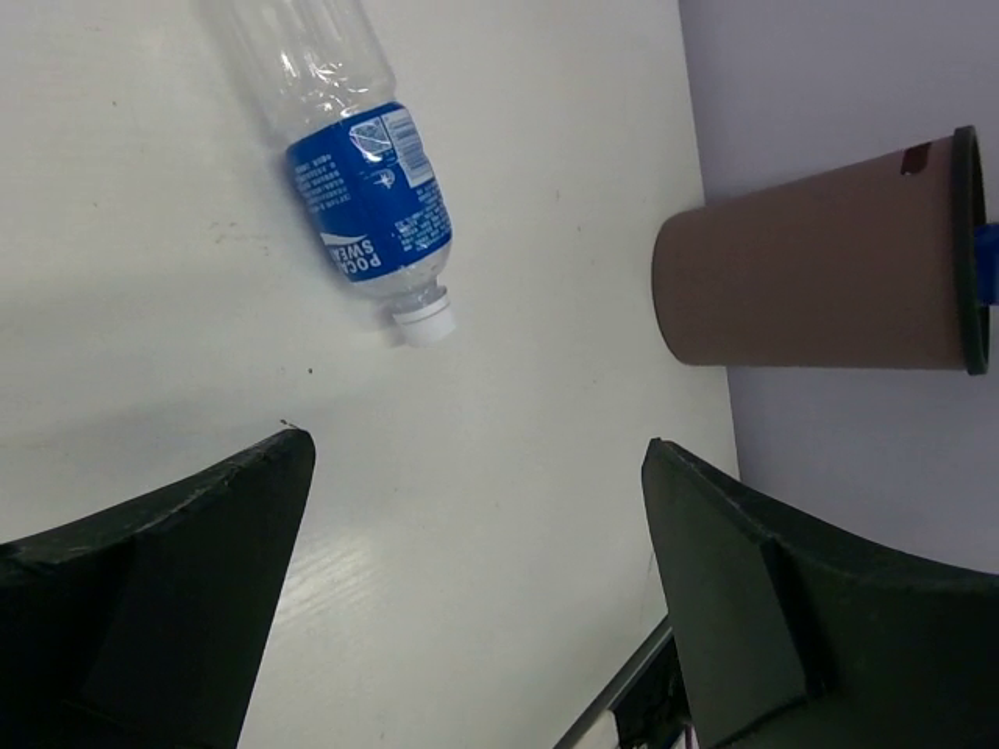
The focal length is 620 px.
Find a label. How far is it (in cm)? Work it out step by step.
Location: (362, 172)
Endpoints: (340, 121), (401, 266)
Size in pixels = √((401 − 340)² + (266 − 121)²) = 157 px
Actual size ≈ 6.8 cm
Depth = focal length × actual size / size in pixels = 620 × 6.8 / 157 = 26.9 cm
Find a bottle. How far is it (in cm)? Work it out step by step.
Location: (320, 78)
Endpoints: (297, 187), (417, 131)
Size in pixels = √((417 − 297)² + (187 − 131)²) = 132 px
Actual size ≈ 6.1 cm
Depth = focal length × actual size / size in pixels = 620 × 6.1 / 132 = 28.7 cm
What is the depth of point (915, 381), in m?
0.636
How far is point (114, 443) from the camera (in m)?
0.242
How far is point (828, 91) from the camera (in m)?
0.626
